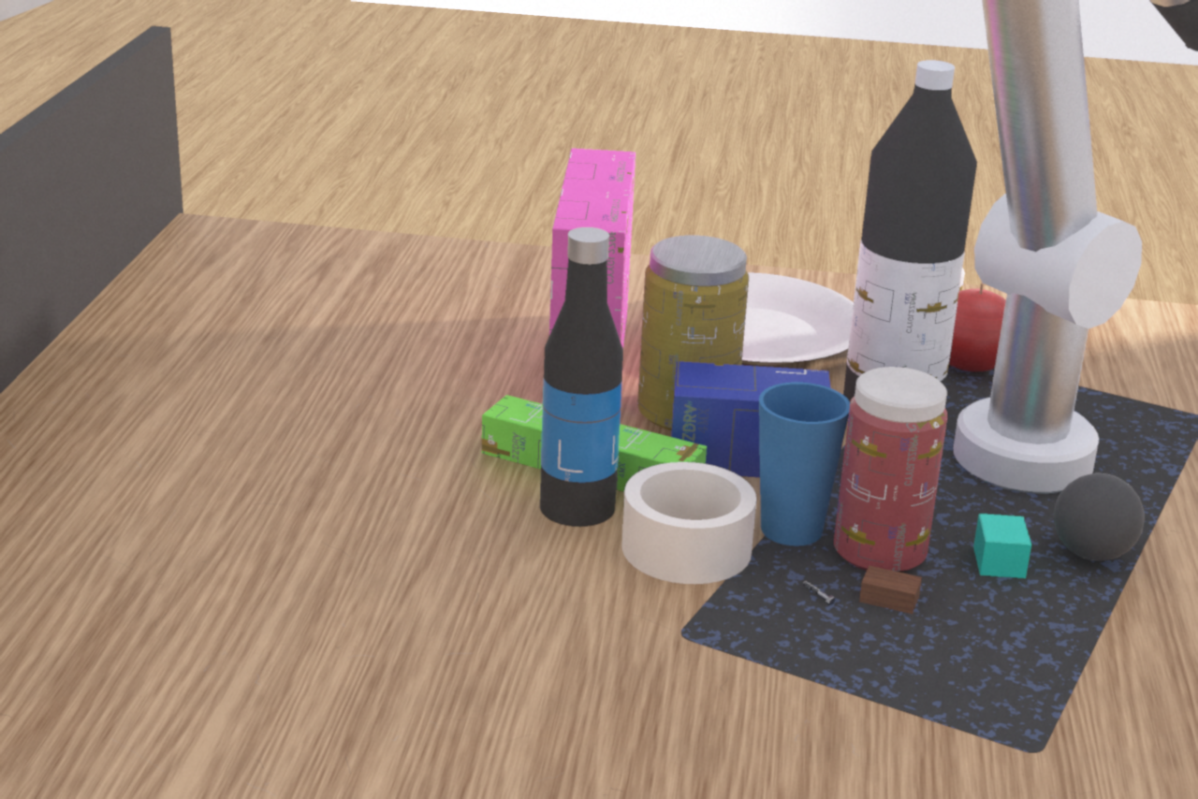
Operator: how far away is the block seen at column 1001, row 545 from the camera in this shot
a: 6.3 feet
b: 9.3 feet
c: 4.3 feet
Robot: c
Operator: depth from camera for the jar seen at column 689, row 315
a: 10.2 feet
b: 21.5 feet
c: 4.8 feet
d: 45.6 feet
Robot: c
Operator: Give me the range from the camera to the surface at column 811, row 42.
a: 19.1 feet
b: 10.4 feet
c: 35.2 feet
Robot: a
